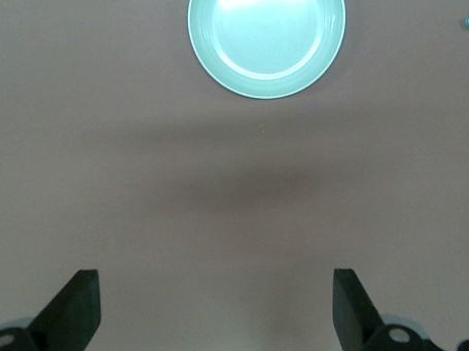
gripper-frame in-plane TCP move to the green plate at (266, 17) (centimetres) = right 4.1; up 17.4
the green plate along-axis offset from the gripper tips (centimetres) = 36.7
